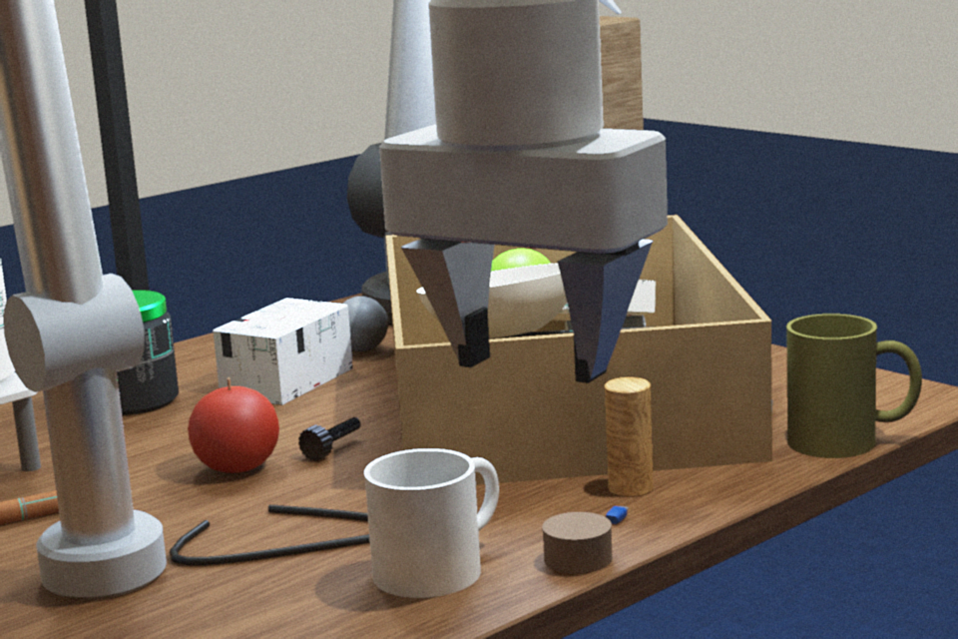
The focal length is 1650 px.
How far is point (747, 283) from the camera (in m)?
4.587
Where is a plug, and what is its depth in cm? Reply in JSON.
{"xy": [617, 514], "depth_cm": 124.6}
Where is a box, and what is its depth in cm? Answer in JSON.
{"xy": [284, 348], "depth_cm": 155.6}
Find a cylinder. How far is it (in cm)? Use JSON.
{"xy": [629, 436], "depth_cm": 128.3}
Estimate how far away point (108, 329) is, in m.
1.139
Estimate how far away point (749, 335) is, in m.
1.322
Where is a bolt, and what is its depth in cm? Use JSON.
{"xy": [322, 439], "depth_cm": 140.2}
